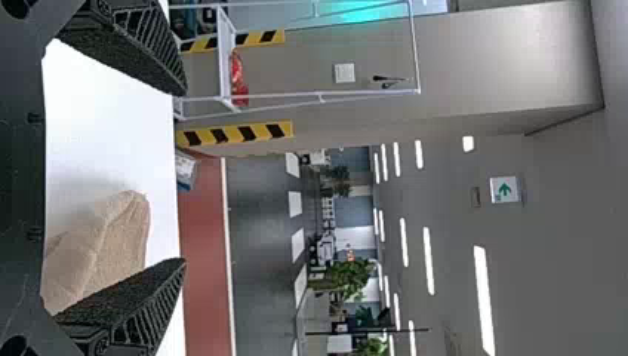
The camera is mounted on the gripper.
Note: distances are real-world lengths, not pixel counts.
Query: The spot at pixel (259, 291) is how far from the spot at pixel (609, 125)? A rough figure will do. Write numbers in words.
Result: Three hundred seventy centimetres.
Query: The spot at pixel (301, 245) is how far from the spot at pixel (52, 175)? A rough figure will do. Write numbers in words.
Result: Seven hundred sixty-two centimetres.
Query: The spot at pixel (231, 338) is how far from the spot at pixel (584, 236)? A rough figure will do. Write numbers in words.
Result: Two hundred ninety-four centimetres.
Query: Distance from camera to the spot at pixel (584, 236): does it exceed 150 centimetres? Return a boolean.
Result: True
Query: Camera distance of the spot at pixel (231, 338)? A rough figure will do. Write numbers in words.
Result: Two hundred ninety-seven centimetres.
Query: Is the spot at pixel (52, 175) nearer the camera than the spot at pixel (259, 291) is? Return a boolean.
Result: True
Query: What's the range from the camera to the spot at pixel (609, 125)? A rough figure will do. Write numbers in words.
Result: One hundred eighty-eight centimetres.
